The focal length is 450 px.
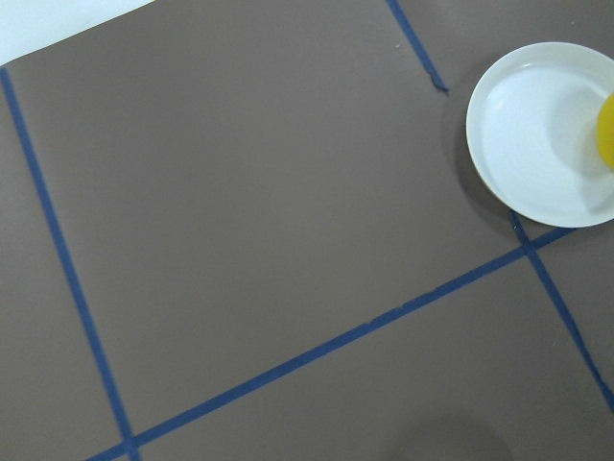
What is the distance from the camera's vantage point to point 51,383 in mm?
401

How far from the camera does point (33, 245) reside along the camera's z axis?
425 millimetres

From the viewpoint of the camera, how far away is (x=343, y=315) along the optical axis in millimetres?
411

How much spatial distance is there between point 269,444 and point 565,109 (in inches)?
16.72

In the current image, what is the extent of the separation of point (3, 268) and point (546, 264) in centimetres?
51.2

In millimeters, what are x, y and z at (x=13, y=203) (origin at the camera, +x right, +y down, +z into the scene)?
(-286, -29, 433)

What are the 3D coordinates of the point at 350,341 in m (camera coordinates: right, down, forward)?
(0.039, 0.098, 0.406)

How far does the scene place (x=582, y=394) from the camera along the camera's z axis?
15.58 inches

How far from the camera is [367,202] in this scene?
43.1cm

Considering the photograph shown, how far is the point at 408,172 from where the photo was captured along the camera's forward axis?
43.6 centimetres

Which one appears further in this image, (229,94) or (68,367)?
(229,94)

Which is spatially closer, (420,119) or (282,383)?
(282,383)

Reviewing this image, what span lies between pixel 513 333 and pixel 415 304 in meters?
0.092

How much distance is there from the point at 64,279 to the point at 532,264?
439 millimetres

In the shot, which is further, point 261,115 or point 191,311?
point 261,115

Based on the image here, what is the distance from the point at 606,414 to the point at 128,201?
1.576 ft

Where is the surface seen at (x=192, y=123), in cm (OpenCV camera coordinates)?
(-11.5, -11.0, 44.7)

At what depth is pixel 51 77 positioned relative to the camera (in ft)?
1.500

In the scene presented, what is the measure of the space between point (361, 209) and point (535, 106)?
203mm

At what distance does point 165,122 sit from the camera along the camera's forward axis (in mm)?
447

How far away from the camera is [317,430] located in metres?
0.392
